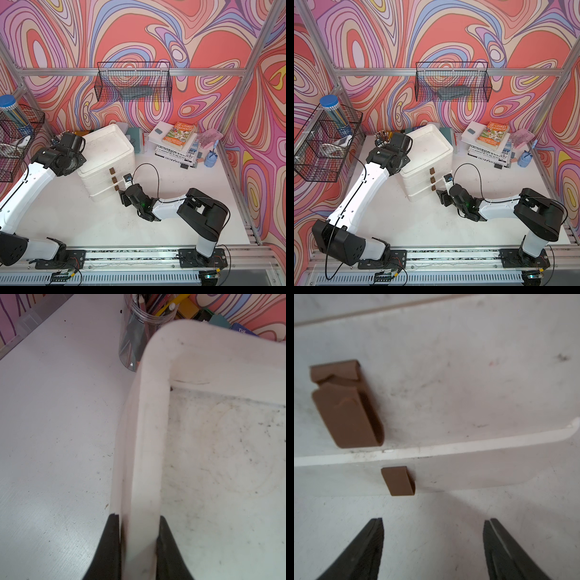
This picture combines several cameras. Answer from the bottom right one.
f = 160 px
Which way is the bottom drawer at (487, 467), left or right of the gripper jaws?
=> The answer is right.
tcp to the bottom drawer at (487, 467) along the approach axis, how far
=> It's 3.9 centimetres.
